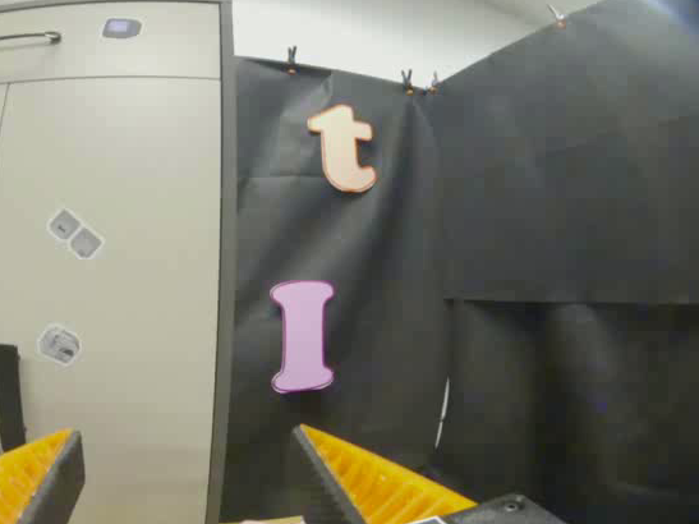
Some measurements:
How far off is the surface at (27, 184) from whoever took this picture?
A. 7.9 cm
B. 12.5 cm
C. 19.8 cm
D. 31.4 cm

D

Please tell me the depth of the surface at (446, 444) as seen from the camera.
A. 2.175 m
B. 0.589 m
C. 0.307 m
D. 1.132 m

D

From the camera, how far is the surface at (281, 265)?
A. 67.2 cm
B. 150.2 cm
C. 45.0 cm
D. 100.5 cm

D

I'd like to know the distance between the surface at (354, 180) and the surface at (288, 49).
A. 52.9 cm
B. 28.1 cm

A

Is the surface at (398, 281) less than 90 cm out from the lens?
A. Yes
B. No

B

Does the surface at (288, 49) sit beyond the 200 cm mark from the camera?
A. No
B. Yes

A

